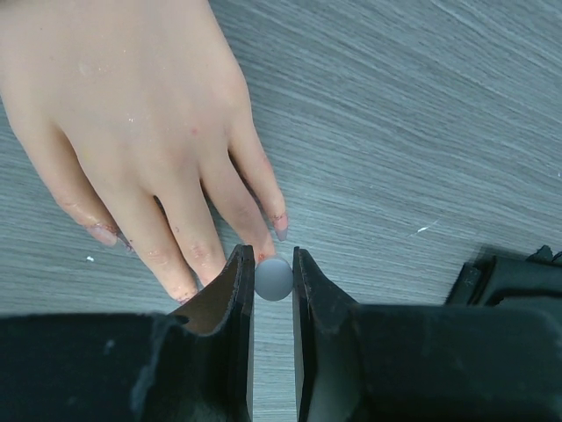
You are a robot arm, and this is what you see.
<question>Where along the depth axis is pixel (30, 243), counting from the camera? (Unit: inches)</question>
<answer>Maybe 6.1 inches.</answer>
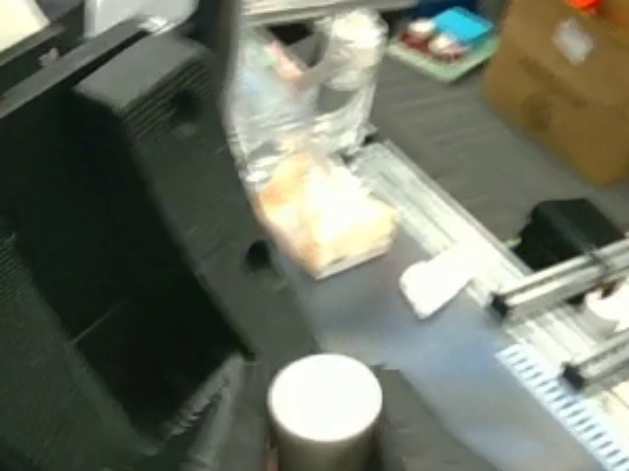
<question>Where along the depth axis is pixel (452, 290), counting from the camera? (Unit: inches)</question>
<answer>Maybe 35.9 inches.</answer>
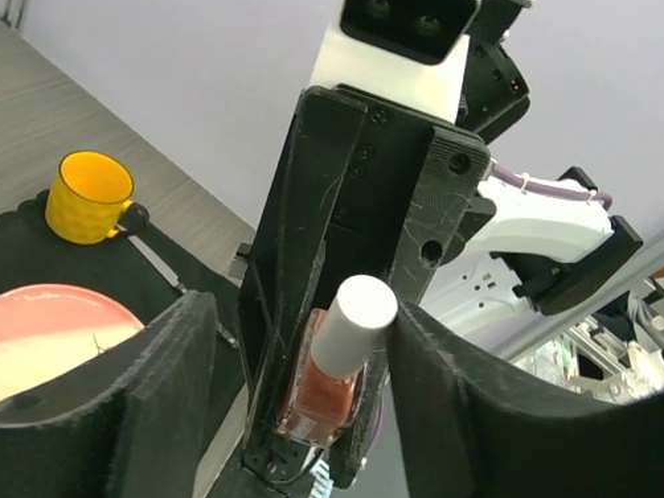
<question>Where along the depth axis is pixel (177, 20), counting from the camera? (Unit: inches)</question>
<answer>Maybe 30.7 inches.</answer>
